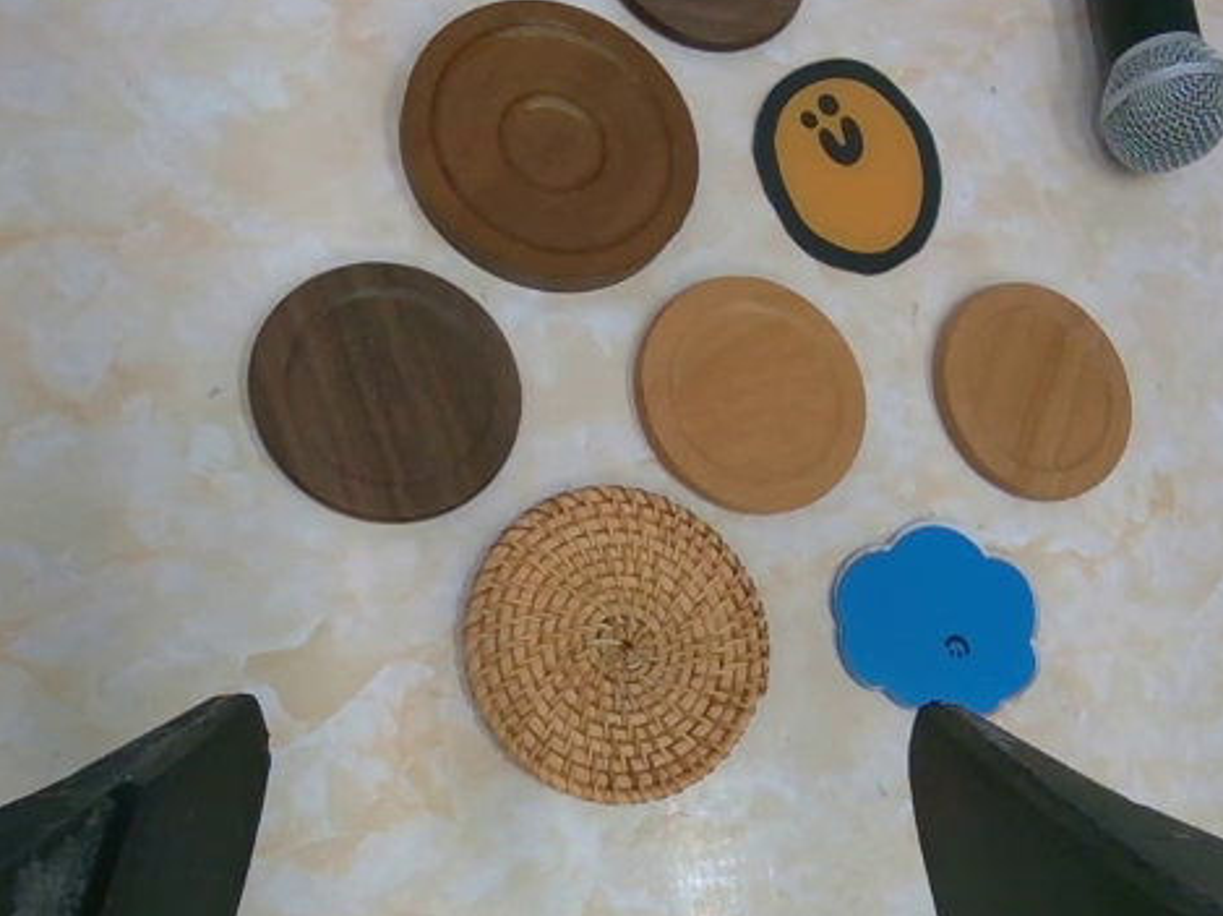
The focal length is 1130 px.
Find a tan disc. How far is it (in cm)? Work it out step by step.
Position in the image: (749, 371)
Edges: (644, 342), (856, 448)
Span in pixels = √((856 − 644)² + (448 − 342)²) = 237 px
Actual span ≈ 8.9 cm
Distance from the camera = focal length × actual span ÷ span in pixels = 1130 × 8.9 ÷ 237 = 42.4 cm
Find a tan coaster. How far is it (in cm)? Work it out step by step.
Position in the image: (619, 625)
Edges: (616, 489), (616, 802)
Span in pixels = 802 − 489 = 313 px
Actual span ≈ 10.6 cm
Distance from the camera = focal length × actual span ÷ span in pixels = 1130 × 10.6 ÷ 313 = 38.3 cm
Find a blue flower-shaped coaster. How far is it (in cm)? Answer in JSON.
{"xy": [932, 601], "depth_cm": 42.2}
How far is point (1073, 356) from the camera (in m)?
0.457
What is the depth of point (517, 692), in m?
0.368
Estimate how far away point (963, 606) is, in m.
0.425
